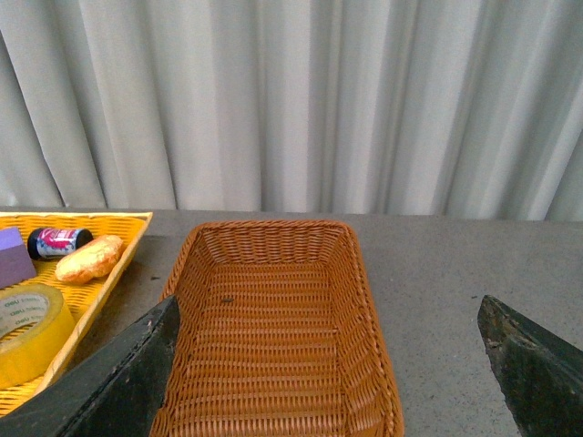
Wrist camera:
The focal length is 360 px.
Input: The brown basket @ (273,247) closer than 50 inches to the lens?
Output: yes
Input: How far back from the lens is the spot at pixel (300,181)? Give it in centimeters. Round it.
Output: 71
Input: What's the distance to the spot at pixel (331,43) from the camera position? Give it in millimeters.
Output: 599
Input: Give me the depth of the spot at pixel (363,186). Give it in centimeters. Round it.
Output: 71
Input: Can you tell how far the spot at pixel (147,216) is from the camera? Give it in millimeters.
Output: 584
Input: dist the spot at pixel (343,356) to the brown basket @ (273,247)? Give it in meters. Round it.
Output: 0.21
